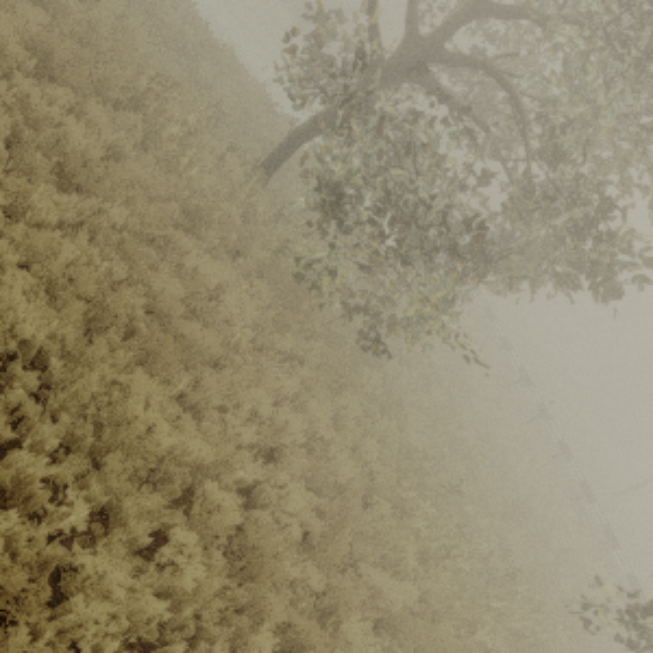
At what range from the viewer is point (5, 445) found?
17.9ft

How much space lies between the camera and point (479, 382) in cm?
2740

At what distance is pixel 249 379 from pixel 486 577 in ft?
21.6

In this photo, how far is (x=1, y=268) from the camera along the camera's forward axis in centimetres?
664

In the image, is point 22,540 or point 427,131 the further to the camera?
point 427,131

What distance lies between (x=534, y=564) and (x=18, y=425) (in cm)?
1445

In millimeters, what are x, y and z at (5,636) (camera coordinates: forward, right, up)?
(4041, -2106, -2041)

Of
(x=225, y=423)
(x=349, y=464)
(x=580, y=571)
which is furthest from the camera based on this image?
(x=580, y=571)

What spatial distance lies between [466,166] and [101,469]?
989 centimetres

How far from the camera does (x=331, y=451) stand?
10.4 m

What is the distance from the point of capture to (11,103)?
8771 mm

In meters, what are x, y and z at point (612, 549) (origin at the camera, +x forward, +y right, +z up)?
(27.67, 10.50, -8.57)

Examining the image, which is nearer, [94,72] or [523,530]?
[94,72]

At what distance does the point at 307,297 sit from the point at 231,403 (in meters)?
5.91

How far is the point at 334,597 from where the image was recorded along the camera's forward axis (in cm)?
821

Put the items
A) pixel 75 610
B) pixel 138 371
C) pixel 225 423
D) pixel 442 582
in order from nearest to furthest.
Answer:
pixel 75 610 < pixel 138 371 < pixel 225 423 < pixel 442 582

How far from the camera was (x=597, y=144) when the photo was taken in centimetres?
1204

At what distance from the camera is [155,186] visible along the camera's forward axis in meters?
10.5

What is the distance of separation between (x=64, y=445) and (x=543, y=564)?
14159 mm

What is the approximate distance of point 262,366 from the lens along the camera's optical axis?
34.6ft

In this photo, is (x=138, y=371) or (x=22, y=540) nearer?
(x=22, y=540)

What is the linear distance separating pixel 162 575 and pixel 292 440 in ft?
13.0

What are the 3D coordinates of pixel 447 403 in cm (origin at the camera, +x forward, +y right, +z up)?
(1879, 297, -212)
